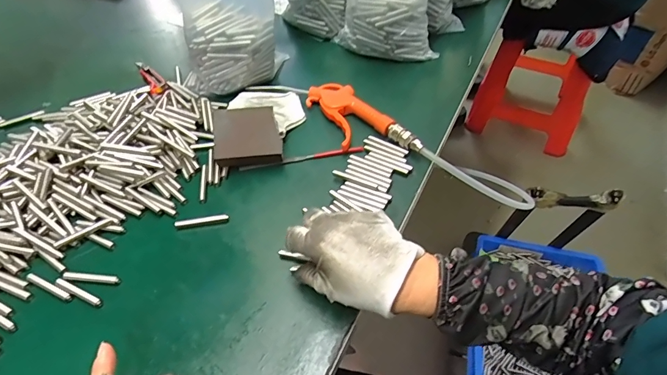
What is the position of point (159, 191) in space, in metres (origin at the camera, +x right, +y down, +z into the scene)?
(-0.211, 0.005, 0.476)

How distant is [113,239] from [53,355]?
0.409 ft

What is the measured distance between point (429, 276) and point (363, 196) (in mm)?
159

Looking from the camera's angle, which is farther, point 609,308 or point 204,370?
point 204,370

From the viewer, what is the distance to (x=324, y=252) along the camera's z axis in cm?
32.3

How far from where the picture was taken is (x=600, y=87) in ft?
6.82

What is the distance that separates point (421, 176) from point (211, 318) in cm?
28.4

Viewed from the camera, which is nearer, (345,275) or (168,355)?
(345,275)

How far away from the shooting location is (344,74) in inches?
28.16

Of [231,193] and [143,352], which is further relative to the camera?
[231,193]

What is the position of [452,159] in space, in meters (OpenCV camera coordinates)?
(0.545, -0.127, 1.793)

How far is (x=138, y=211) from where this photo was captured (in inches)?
17.97

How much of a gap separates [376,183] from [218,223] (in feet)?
0.62

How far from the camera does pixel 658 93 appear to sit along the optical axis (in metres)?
2.07

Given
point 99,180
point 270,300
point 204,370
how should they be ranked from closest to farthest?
point 204,370 < point 270,300 < point 99,180

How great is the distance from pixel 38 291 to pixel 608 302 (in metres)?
0.52

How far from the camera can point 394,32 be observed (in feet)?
2.01

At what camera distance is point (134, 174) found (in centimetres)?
47.7

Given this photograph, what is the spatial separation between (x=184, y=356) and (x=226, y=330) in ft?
0.14

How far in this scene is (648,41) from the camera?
1.85m

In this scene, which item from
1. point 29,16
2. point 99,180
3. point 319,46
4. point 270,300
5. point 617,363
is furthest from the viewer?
point 29,16

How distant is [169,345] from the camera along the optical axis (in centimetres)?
35.5

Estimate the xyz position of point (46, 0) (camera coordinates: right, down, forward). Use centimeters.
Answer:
(-64.4, -41.9, 87.9)
